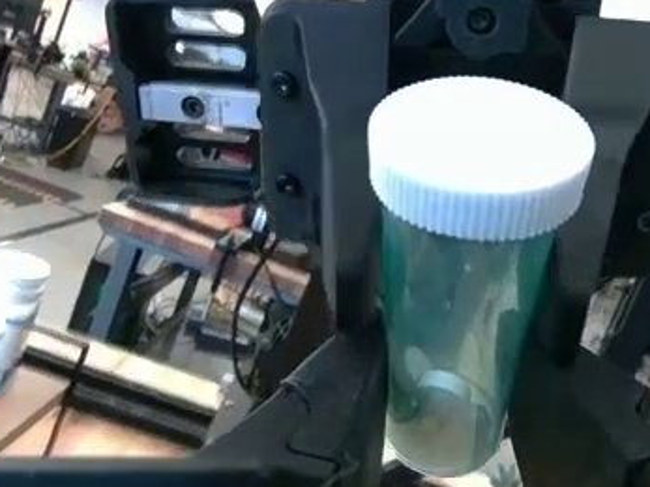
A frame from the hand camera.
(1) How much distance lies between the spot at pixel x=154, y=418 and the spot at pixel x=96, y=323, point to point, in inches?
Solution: I get 46.7 in.
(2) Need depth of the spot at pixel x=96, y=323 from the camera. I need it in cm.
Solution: About 181.2 cm.
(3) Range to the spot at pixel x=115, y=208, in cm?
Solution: The depth is 175.5 cm.
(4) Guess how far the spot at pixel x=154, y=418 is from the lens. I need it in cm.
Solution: Close to 71.6 cm.
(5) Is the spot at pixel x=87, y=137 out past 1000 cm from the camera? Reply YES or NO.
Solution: NO
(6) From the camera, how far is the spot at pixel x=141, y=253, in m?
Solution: 1.795 m from the camera.
